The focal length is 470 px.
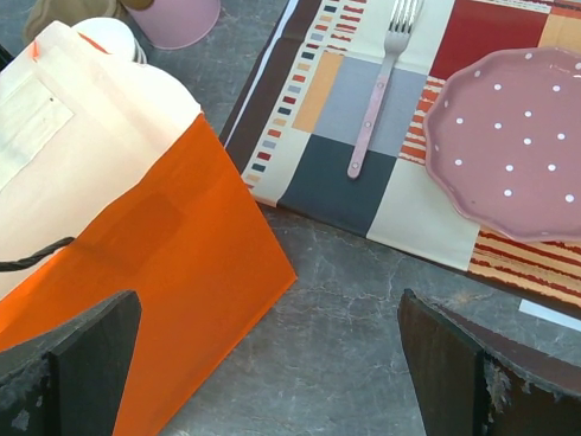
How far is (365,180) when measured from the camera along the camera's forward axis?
1.509 feet

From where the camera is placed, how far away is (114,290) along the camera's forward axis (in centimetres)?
22.4

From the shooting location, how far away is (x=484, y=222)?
1.357ft

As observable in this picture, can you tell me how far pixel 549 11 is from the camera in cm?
48.3

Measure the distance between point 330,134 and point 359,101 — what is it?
1.88 inches

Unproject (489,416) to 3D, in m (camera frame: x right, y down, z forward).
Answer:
(0.039, 0.039, 0.090)

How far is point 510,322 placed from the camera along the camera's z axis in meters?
0.397

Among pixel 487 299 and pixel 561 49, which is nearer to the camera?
pixel 487 299

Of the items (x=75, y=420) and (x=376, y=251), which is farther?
(x=376, y=251)

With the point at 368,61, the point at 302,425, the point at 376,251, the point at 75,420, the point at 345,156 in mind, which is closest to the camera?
the point at 75,420

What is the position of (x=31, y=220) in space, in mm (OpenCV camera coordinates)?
(-146, 2, 255)

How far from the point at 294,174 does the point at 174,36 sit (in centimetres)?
22.8

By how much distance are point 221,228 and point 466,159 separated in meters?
0.276

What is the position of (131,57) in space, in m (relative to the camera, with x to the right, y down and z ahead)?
(-0.143, -0.144, 0.416)

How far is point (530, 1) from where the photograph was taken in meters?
0.489

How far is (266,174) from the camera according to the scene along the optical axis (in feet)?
1.575

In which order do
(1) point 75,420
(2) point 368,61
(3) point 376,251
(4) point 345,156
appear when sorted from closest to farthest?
(1) point 75,420 → (3) point 376,251 → (4) point 345,156 → (2) point 368,61

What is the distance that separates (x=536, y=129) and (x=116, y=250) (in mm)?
398

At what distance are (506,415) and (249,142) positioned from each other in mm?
439

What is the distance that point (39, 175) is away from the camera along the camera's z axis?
249 mm

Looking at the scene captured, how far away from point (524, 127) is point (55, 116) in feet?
1.311

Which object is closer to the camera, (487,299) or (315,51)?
(487,299)

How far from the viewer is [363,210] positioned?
449 millimetres
